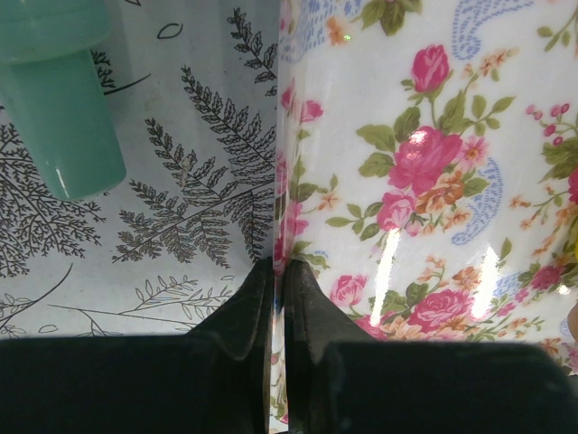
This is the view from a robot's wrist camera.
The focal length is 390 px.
Q: what is distance of the surface at column 489, row 261 to the camera
(in cm)
A: about 17.1 cm
Q: Which of the surface at column 13, row 321 and the surface at column 532, row 254 is at the front, depth-wise?
A: the surface at column 13, row 321
Q: Estimate how far from the lens the surface at column 469, row 232 is. (in cm)
A: about 15.8 cm
Q: What is the depth value of the surface at column 292, row 286? (in cm)
A: about 11.0 cm
Q: What's the camera's distance to the surface at column 321, row 257? (in cm)
A: about 15.0 cm
Q: Guess how far the surface at column 214, row 305 is from the lens. (in cm)
A: about 15.8 cm
Q: How far is the surface at column 489, row 261 away from the surface at column 292, row 286? (in cm)
A: about 10.7 cm
